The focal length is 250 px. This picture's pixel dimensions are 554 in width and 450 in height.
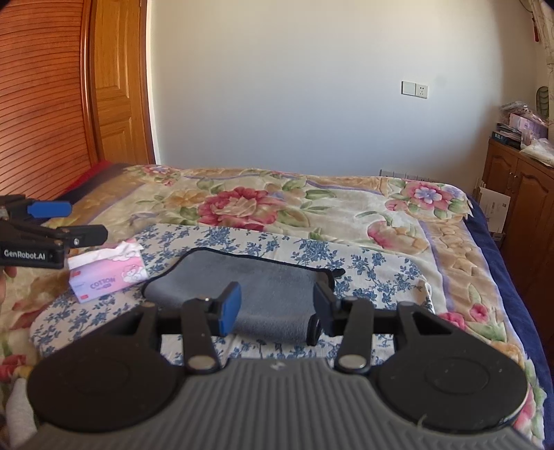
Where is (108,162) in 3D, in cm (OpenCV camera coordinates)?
(-76.9, -29.2, 95.1)

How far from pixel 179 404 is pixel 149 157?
2.216m

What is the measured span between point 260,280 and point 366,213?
420mm

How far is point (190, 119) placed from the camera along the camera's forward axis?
176.8cm

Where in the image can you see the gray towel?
(263,287)

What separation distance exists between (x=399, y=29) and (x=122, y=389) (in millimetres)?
1800

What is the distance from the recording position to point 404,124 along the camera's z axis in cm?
138.6

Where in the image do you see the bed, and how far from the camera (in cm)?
[346,204], 77.0 cm

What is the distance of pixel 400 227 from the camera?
25.56 inches

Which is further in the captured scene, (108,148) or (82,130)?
(108,148)

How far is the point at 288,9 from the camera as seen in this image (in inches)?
47.23

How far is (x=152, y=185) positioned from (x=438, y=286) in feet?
3.233

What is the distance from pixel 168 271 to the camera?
45.2cm

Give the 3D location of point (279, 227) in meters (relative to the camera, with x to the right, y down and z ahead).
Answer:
(0.002, 0.003, 0.639)

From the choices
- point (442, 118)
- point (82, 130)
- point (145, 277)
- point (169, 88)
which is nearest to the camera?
point (145, 277)

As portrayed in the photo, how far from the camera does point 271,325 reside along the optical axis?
0.329 metres

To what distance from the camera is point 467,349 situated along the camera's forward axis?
0.166 ft

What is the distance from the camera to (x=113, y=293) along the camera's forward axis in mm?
401
